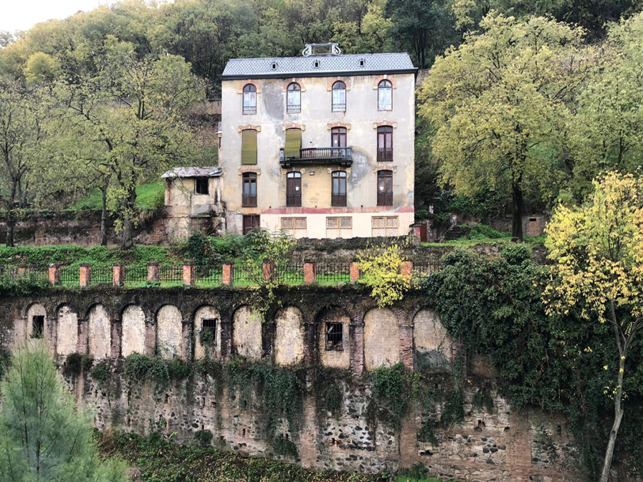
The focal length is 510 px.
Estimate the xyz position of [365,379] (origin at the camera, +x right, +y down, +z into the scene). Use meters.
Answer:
(1.73, 5.46, 20.07)

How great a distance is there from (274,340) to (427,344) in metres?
6.31

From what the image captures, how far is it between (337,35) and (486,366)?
44391 millimetres

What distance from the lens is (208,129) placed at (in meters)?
52.7

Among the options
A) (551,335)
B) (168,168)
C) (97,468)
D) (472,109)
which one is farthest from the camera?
(168,168)

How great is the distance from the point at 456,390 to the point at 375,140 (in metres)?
18.2

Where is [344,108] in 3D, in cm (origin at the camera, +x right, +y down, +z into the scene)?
(149, -855, 3279)

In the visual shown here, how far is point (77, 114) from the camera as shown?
100 ft

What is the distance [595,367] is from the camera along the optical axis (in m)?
16.9

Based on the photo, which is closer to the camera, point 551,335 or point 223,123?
point 551,335

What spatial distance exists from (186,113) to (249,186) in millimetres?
19468

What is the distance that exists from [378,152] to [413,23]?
22.4 metres

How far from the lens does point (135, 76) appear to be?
30.7 meters

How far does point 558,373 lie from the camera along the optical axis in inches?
683

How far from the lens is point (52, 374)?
502 inches

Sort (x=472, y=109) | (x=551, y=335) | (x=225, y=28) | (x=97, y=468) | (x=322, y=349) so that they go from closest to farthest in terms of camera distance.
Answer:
1. (x=97, y=468)
2. (x=551, y=335)
3. (x=322, y=349)
4. (x=472, y=109)
5. (x=225, y=28)

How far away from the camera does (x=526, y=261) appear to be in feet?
60.6

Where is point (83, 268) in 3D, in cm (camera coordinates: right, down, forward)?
(-1102, 130, 2378)

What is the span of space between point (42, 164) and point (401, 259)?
23.9m

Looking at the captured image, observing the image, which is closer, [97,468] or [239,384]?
[97,468]

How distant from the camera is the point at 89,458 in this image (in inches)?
498

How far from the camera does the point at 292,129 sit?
109ft

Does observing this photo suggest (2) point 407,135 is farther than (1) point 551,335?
Yes
